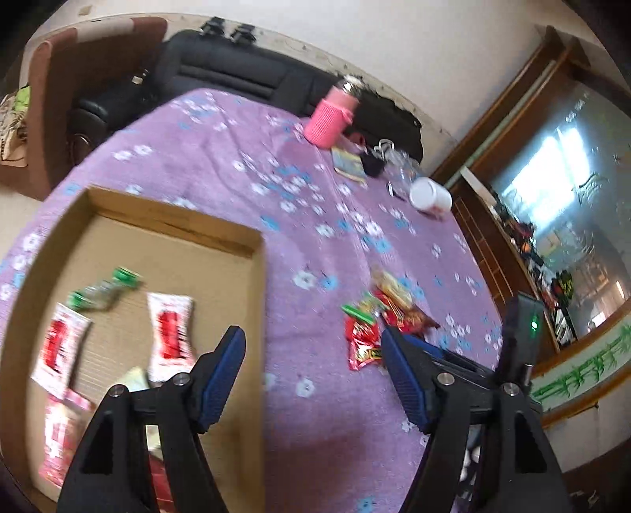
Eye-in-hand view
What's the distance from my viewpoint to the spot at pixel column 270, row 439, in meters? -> about 0.158m
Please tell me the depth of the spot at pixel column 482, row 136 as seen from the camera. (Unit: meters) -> about 1.216m
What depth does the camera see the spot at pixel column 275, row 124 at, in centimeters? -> about 48.7cm
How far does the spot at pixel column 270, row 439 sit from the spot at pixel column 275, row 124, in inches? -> about 22.6in
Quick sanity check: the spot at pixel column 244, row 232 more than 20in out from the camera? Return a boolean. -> false
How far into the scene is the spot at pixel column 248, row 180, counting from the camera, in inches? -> about 12.6in
